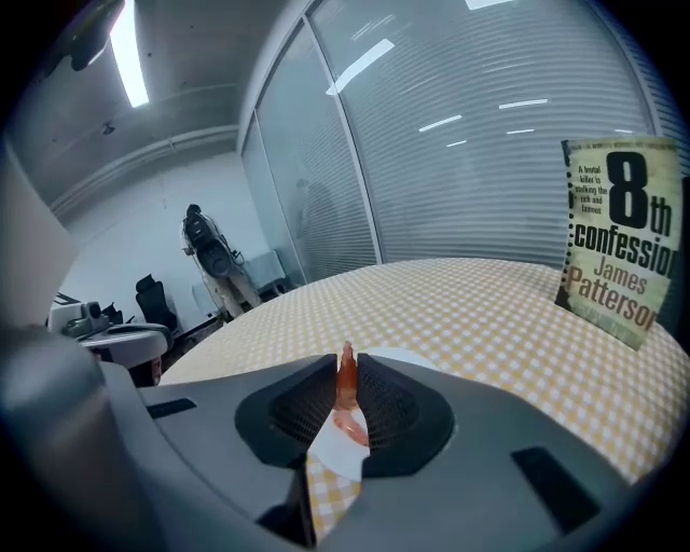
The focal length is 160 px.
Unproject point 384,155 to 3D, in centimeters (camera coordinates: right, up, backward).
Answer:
(15.6, 48.7, -56.8)

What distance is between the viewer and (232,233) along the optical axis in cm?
212.4

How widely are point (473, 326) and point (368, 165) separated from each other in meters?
0.72

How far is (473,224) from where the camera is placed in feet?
1.45

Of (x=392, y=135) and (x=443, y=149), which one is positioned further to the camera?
(x=392, y=135)

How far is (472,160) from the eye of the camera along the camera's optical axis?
35.7 centimetres

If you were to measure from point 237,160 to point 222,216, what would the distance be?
37.10 inches

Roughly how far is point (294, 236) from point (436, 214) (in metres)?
1.29

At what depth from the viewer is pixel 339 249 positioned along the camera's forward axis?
41.94 inches

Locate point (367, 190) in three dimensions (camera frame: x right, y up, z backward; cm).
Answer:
(9.8, 39.7, -70.6)

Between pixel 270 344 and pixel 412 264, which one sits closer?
pixel 270 344

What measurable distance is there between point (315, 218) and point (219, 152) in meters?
2.43

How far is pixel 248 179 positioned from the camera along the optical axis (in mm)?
1999

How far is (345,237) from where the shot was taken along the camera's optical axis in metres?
0.96

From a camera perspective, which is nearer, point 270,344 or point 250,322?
point 270,344

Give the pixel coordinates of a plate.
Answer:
(339, 455)

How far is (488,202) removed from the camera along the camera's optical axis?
377 mm

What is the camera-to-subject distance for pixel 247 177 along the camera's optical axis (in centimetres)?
200.5
